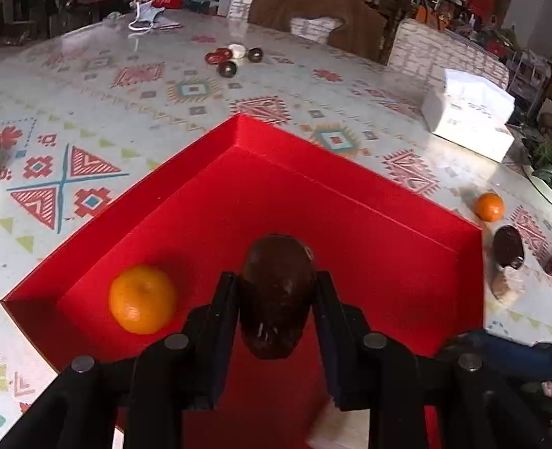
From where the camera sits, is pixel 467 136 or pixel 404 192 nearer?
pixel 404 192

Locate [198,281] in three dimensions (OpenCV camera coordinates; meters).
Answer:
(-0.044, 0.034, 0.178)

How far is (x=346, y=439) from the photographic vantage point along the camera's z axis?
110 mm

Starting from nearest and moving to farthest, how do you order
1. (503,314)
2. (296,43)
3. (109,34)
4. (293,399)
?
(293,399), (503,314), (109,34), (296,43)

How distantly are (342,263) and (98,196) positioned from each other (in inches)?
7.16

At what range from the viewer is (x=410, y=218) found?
0.784ft

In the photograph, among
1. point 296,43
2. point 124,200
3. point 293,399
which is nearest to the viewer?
point 293,399

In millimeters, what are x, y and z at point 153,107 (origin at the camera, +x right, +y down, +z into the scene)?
(-131, -122, 301)

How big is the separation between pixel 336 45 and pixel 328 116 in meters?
0.55

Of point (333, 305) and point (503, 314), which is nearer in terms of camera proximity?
point (333, 305)

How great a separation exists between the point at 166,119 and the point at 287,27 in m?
0.67

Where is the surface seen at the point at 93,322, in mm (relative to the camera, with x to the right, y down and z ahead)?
(-97, 55, 144)

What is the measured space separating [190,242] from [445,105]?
372mm

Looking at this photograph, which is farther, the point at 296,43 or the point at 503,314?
the point at 296,43

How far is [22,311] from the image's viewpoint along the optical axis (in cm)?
11.8

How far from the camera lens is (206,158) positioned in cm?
24.0

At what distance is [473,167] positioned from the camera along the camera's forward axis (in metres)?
0.36

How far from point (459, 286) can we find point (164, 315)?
0.20 metres

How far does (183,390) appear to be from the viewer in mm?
69

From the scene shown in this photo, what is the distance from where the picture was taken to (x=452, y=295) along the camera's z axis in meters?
0.21

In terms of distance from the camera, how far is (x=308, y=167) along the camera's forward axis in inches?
10.00

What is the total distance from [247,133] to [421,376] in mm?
234

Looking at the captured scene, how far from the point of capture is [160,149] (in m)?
0.26
